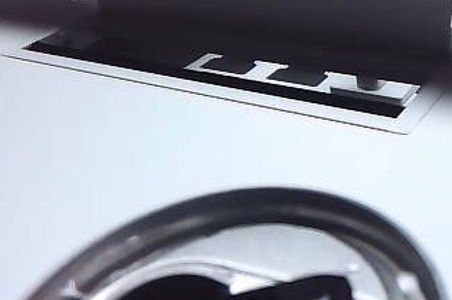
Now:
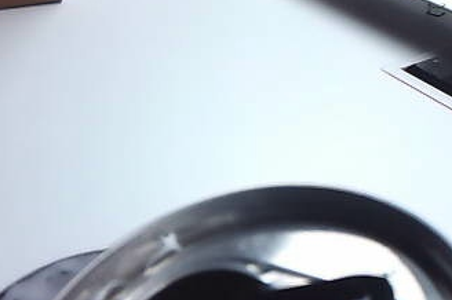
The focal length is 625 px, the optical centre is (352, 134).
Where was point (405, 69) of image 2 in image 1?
[28, 48]
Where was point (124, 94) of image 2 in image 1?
out of view
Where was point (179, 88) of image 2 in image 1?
out of view
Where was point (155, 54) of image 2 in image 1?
out of view
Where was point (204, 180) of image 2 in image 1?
out of view
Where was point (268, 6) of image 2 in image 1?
out of view
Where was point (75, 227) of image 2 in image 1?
out of view
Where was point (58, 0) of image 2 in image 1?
out of view
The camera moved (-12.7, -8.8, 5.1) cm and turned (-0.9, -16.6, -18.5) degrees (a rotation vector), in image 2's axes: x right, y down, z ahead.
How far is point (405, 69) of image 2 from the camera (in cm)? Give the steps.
In image 1: (28, 48)
Lens distortion: small
Corrected for the turn = (28, 48) rotated by (0.9, 16.6, 18.5) degrees = (270, -16)
Disparity in x = 270 - 405 = -135 px
Pixels from centre = 270 - 352 = -82 px
Depth = (focal length × move right - pixels from centre × move ahead) / disparity = (625 × (-12.7) - (-82) × 5.1) / (-135) = (-7937.5 - (-418.2)) / (-135) = -7519.3 / (-135) = 55.7 cm
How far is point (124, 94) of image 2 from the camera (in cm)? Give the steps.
In image 1: out of view, so can't triangulate
Estimated depth ≈ 51.3 cm
